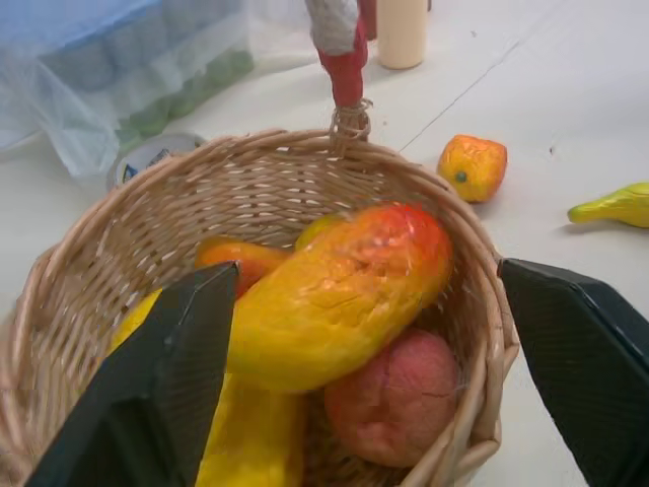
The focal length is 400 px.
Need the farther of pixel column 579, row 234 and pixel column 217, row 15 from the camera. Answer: pixel column 217, row 15
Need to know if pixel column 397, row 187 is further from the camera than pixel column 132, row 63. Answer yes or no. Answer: no
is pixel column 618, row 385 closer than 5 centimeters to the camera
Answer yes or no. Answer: no
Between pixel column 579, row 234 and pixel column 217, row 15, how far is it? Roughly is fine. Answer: approx. 44 centimeters
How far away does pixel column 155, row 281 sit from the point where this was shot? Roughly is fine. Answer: approx. 24 centimeters
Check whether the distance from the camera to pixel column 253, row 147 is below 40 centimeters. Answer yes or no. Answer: yes
